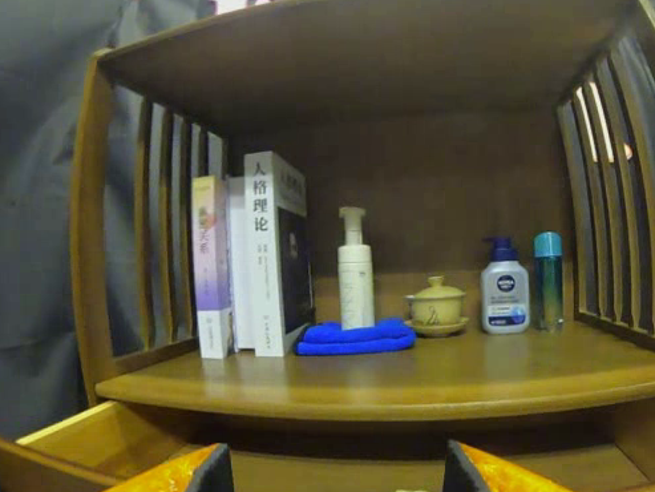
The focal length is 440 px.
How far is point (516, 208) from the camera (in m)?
0.612
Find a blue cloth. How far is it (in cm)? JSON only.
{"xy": [388, 337], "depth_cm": 49.0}
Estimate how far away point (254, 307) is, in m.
0.490
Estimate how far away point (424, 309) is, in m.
0.549
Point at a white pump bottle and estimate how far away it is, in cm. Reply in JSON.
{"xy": [354, 253], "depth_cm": 55.2}
